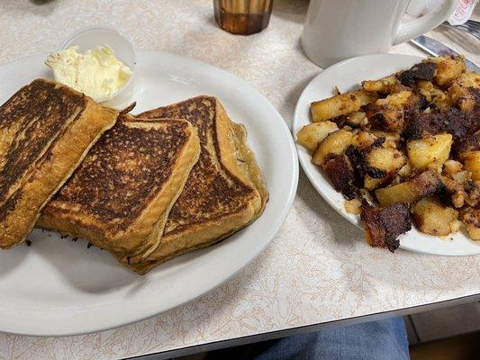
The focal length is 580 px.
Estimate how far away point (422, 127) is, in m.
0.414
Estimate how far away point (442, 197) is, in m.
0.395
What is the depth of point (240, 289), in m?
0.396
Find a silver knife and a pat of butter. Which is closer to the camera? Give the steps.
Silver knife: at (439, 49), depth: about 53.7 cm
Pat of butter: at (90, 71), depth: about 43.9 cm
Comparison: 43.9 < 53.7
Answer: pat of butter
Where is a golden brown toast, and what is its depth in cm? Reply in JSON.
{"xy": [209, 183], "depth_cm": 39.6}
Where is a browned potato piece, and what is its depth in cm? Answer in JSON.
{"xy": [340, 104], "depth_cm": 43.5}
